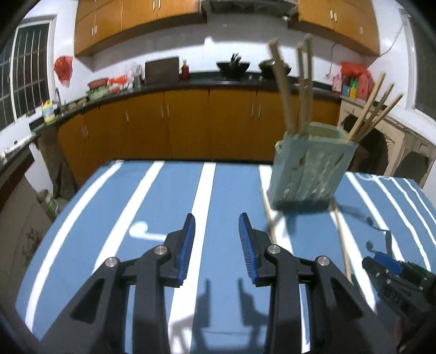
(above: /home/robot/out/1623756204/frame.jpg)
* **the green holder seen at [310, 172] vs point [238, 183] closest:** green holder seen at [310, 172]
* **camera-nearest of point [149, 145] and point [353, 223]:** point [353, 223]
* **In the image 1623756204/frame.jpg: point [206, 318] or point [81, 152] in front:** point [206, 318]
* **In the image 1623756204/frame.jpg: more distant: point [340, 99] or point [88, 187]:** point [340, 99]
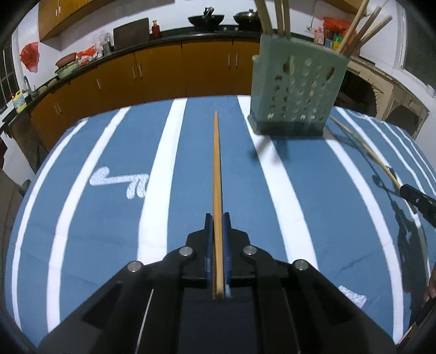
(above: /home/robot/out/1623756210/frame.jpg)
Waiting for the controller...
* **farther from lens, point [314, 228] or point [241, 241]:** point [314, 228]
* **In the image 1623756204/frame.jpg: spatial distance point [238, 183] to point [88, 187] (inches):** 14.4
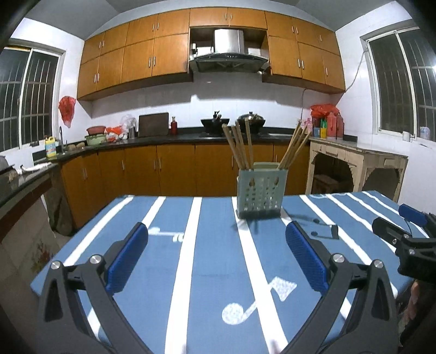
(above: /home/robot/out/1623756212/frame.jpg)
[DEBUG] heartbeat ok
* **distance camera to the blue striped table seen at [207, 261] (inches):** 11.8
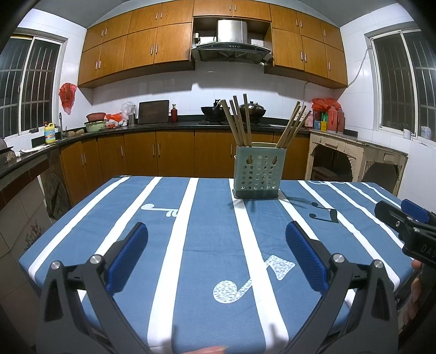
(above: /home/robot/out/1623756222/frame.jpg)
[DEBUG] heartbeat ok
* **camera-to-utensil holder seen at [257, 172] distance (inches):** 17.0
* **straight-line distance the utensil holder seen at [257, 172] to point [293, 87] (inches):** 81.6
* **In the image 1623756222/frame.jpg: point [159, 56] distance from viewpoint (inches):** 55.0
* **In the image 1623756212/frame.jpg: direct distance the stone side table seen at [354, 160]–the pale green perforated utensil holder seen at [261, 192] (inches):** 36.7
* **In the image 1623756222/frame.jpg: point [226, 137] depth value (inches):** 60.5
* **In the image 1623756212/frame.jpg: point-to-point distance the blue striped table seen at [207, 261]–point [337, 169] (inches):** 74.4
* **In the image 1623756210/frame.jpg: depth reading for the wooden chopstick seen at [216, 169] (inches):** 6.4
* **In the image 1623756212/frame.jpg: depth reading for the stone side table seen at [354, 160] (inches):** 33.6
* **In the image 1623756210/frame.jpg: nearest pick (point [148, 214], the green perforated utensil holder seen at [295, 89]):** point [148, 214]
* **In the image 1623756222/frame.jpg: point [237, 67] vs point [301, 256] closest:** point [301, 256]
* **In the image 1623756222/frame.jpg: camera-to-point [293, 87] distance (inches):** 72.9
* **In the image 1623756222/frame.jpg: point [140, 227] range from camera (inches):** 4.1
